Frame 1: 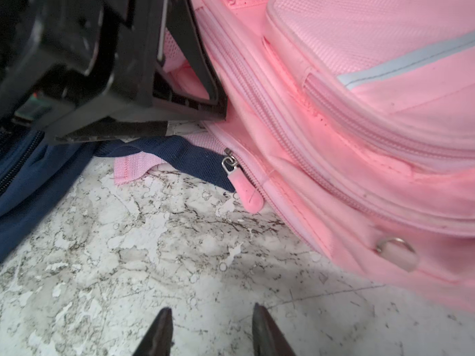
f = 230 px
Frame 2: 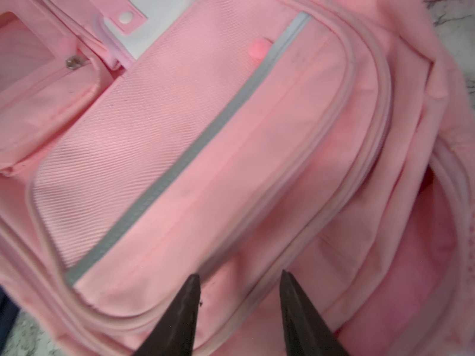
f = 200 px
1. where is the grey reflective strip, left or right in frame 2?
left
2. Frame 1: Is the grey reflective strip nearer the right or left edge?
right
